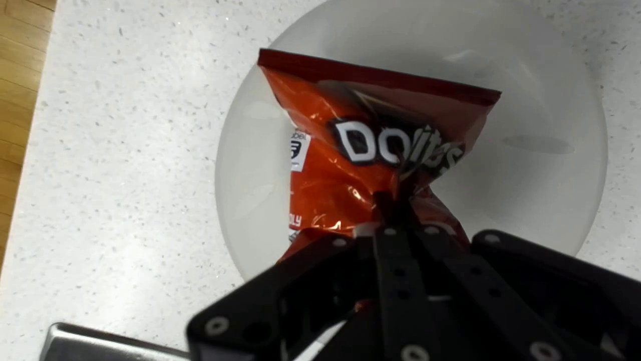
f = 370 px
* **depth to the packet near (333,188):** 15.8 cm
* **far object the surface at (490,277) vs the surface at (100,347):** the surface at (100,347)
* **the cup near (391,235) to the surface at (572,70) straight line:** not in view
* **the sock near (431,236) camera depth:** not in this picture
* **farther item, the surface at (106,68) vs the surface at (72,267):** the surface at (72,267)
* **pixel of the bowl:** (531,200)
